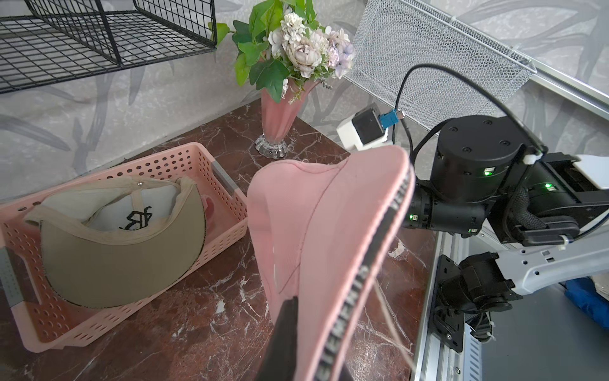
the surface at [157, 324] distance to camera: 32.8 cm.
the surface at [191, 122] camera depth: 60.6 cm.
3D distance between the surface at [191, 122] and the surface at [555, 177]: 71.2 cm.
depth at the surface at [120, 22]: 29.5 cm.
